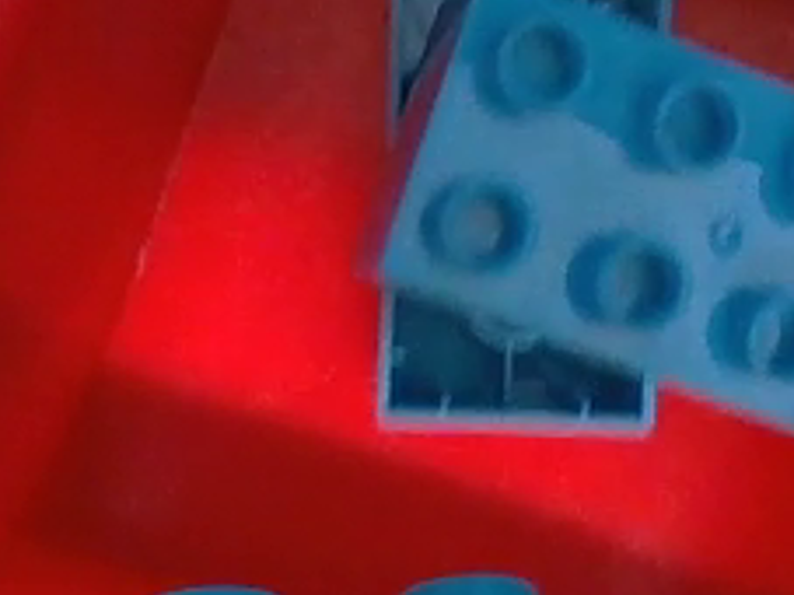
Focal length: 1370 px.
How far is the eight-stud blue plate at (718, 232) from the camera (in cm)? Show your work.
Real size ≈ 3.1 cm
Opposite edges: (648, 374), (759, 75)
Apparent size = sqrt((759 - 648)^2 + (374 - 75)^2) = 319 px
Distance from the camera = focal length * real size / apparent size = 1370 * 3.1 / 319 = 13.3 cm
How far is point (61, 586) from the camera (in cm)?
16.8
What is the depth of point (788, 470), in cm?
17.6
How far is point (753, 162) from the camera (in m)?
0.132
